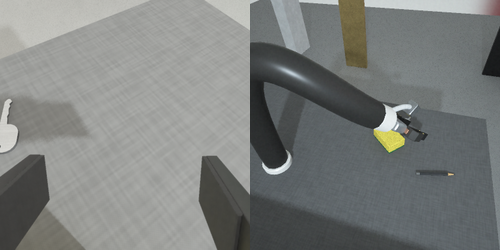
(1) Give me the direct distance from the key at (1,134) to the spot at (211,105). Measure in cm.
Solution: It comes to 18.9cm.
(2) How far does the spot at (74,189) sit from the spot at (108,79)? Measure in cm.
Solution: Roughly 11.4cm.
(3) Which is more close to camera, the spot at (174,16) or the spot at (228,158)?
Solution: Should be the spot at (228,158).
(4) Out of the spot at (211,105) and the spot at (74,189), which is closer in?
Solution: Going with the spot at (74,189).
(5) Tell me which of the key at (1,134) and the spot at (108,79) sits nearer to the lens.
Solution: Pretty sure it's the key at (1,134).
